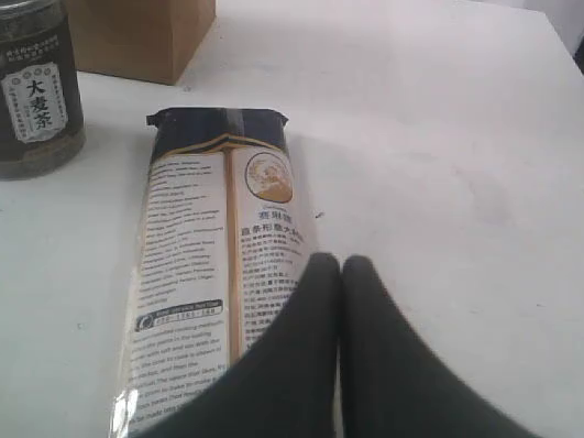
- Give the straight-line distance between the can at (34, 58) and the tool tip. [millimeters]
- About 260 millimeters from the can at (34, 58).
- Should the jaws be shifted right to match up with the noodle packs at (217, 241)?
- No
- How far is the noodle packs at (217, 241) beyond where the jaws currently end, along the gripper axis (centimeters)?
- Something like 15.5 centimeters.
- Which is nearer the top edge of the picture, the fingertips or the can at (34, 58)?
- The can at (34, 58) is nearer the top of the picture than the fingertips.
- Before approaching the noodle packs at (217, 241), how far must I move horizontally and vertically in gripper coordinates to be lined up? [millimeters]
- It's 64 millimeters left and 75 millimeters down.
